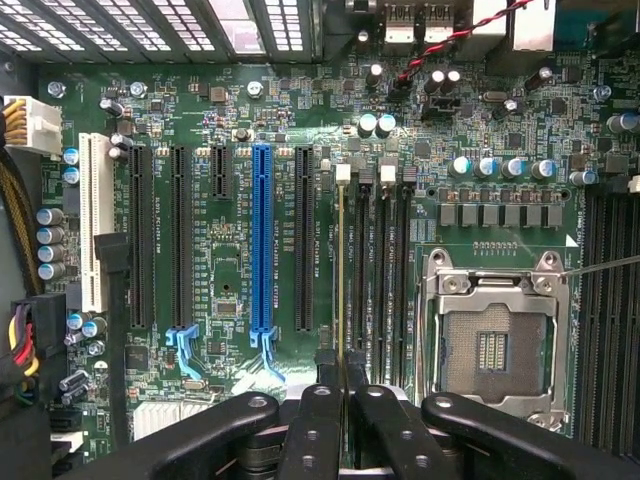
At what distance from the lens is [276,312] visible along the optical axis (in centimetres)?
20.2

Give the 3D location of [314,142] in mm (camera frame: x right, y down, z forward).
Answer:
(-2, -51, 197)

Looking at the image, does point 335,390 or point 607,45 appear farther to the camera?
point 607,45

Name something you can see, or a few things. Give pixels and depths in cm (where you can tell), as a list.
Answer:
- ram (341,281)
- motherboard (230,120): 19.8 cm

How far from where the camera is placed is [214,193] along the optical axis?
190mm

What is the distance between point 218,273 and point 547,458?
16.0cm

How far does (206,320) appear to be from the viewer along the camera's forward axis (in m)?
0.203

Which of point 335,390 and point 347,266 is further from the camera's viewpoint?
point 347,266

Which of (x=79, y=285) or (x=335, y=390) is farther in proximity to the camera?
(x=79, y=285)

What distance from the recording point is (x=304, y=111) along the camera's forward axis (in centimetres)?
19.7

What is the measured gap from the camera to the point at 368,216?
7.68 inches

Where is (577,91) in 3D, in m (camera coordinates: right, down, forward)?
(0.129, -0.076, 0.194)

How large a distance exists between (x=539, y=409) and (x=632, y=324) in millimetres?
63

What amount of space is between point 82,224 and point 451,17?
197 mm

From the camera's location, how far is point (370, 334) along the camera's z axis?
199mm

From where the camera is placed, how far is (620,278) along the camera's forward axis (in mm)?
196

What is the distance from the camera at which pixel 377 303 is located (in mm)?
199

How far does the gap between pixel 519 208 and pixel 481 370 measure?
0.274 ft
